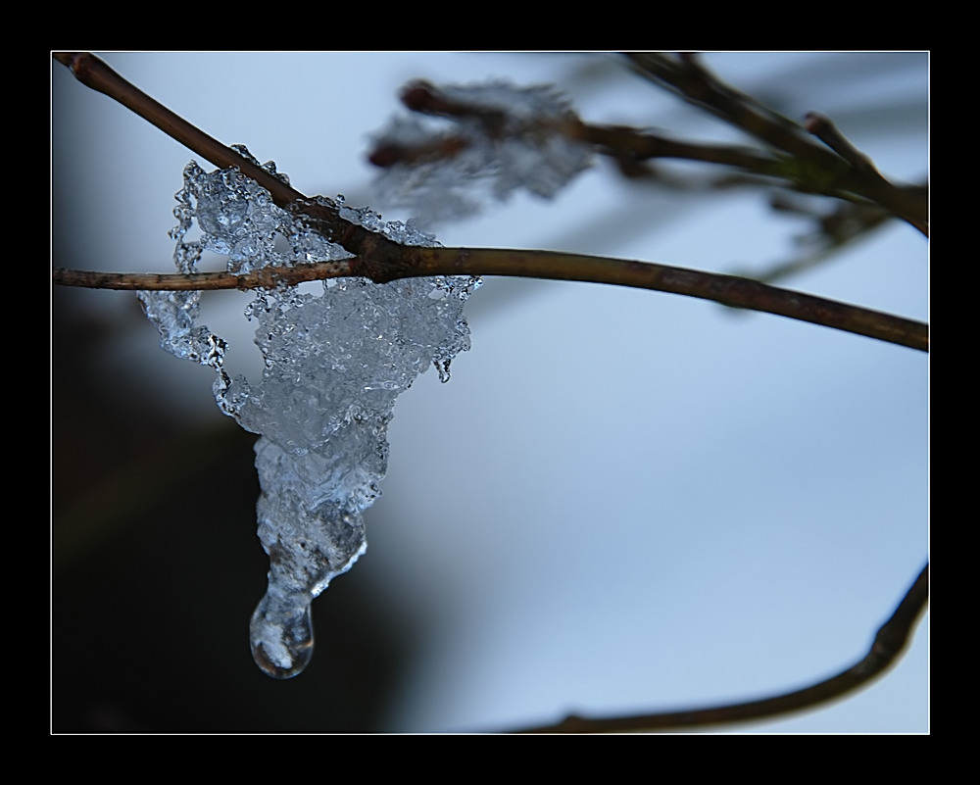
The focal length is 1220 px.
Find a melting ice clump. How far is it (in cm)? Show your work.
Pixel: (308, 386)
Endpoints: (272, 167), (308, 661)
Apparent size = sqrt((308 - 272)**2 + (661 - 167)**2) = 495 px
True size ~ 4.1 cm
Distance = focal length * true size / apparent size = 1220 * 4.1 / 495 = 10.1 cm
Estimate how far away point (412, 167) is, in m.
0.121
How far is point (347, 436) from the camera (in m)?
0.104
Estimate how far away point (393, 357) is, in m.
0.100
